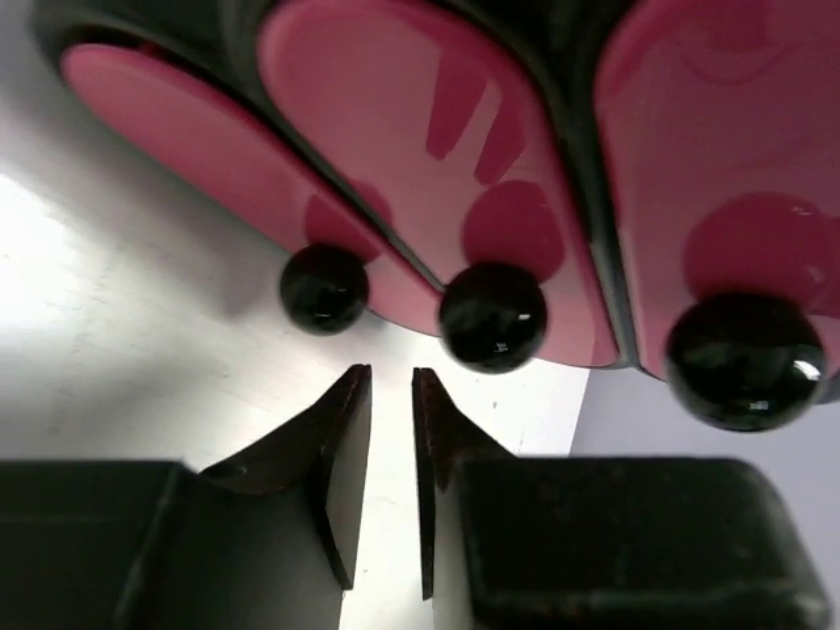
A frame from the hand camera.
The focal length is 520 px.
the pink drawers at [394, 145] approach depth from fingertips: 0.7 cm
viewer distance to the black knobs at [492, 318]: 13.1 cm
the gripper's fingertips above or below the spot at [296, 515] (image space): above
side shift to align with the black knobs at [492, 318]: 2.6 cm to the right
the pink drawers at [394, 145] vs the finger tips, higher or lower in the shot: higher
